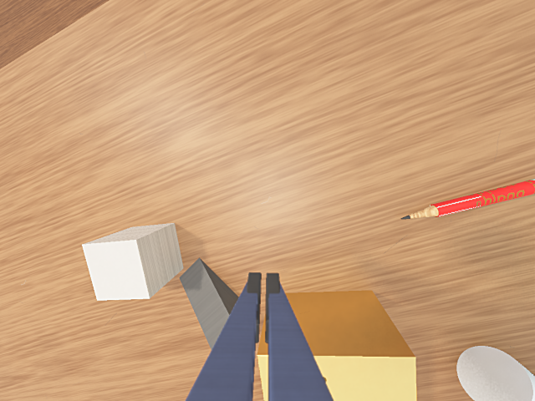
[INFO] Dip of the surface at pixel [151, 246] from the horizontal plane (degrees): 90
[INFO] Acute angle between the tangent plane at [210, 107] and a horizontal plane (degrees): 0
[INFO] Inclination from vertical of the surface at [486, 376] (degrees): 0
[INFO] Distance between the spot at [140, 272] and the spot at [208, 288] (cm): 7.3
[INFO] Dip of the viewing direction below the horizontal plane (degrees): 78
